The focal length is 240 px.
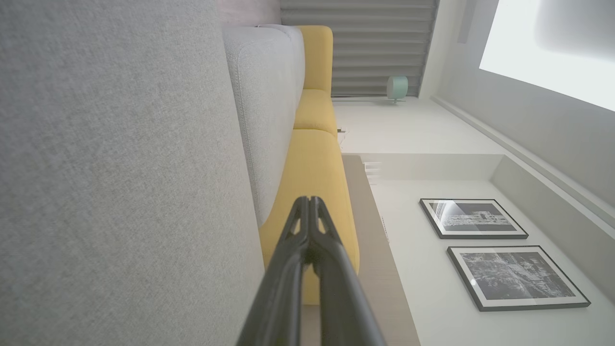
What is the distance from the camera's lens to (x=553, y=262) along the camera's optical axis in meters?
1.365

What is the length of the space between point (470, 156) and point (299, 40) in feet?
5.896

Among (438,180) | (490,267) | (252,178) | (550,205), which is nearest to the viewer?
(252,178)

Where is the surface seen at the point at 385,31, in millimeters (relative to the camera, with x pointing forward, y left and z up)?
(3206, -1086, 2109)

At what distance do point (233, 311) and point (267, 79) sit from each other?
0.585 metres

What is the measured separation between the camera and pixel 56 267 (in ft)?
0.368

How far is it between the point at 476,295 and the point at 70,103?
1619 millimetres

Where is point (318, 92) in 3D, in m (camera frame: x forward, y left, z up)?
(2.600, -0.126, 1.017)

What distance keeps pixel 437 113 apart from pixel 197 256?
3.469 m

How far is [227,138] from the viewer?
328 mm

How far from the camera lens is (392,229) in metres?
1.673

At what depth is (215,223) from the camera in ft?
0.924

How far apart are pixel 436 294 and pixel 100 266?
1.481m

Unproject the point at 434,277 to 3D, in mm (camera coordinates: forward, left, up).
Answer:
(1334, -733, -540)

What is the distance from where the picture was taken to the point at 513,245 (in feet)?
4.897

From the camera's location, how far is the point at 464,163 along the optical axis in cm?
209.9

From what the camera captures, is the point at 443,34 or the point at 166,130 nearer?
the point at 166,130

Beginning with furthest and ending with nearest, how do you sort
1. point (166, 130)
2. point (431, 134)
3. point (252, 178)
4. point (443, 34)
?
point (443, 34) → point (431, 134) → point (252, 178) → point (166, 130)

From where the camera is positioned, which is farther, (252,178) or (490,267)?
(490,267)

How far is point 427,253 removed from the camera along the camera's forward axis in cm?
148.6

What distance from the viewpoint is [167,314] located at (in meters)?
0.196

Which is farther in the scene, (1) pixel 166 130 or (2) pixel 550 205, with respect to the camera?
(2) pixel 550 205

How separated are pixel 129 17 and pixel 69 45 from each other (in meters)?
0.056
